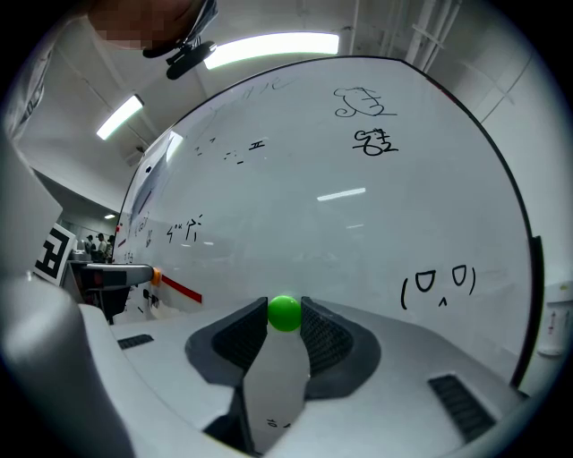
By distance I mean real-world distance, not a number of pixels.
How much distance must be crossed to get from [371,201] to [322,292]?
0.09 metres

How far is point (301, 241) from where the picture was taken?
0.12 meters

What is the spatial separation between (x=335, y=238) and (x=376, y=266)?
1.58 inches

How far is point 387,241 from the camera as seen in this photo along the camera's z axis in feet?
0.31

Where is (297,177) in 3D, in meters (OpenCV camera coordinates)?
(0.012, -0.054, 0.135)

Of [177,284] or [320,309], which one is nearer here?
[320,309]

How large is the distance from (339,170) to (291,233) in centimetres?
7.9

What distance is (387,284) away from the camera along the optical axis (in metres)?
0.09

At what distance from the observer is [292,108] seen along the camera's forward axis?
173 millimetres

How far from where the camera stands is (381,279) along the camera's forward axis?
3.52 inches

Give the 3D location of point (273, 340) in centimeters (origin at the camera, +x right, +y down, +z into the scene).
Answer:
(-1.1, 9.8, 10.0)

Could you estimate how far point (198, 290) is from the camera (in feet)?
0.45

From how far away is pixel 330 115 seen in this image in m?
0.15

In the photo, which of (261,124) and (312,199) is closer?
(312,199)

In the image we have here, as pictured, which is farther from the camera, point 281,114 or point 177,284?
point 281,114

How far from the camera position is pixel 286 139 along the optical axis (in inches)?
6.10

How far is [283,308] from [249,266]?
50mm
